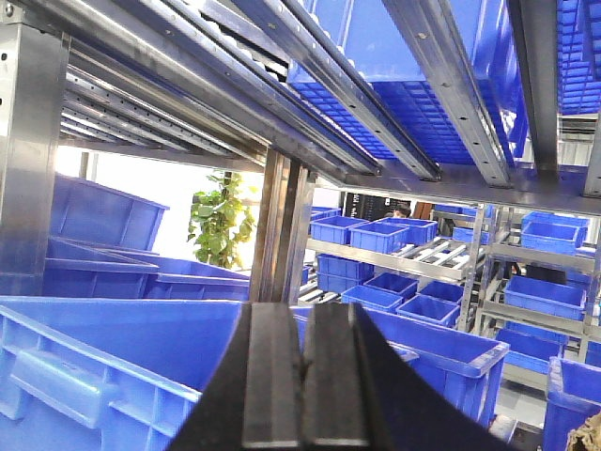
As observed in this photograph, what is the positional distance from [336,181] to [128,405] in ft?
2.561

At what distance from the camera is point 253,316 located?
10.5cm

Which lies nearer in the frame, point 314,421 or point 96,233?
point 314,421

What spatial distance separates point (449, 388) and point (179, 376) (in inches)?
14.79

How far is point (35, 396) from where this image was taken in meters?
0.385

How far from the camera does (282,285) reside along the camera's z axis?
1.007 metres

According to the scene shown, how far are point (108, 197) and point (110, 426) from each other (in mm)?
1085

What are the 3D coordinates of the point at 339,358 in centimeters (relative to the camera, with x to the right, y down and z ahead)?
(0.8, 3.0, 9.3)

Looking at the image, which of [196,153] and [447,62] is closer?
[447,62]

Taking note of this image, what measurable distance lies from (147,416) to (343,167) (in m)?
0.794

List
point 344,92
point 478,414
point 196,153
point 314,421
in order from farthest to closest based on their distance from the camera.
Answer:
1. point 196,153
2. point 478,414
3. point 344,92
4. point 314,421

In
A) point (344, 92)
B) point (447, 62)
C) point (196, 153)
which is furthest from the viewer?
point (196, 153)

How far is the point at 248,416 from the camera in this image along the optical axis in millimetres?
76

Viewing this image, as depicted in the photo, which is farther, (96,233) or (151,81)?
(96,233)

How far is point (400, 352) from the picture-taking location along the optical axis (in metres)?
0.626

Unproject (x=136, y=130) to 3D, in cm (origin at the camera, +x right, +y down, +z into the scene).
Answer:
(-41.0, -20.0, 118.5)

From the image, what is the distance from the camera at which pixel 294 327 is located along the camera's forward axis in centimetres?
10.4

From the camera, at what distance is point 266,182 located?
0.976 metres

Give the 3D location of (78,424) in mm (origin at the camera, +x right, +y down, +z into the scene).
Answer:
(-165, 162, 352)

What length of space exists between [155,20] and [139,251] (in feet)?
3.025

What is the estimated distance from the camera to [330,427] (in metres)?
0.077

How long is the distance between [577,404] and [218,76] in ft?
2.065

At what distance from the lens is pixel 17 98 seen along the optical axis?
51.9cm
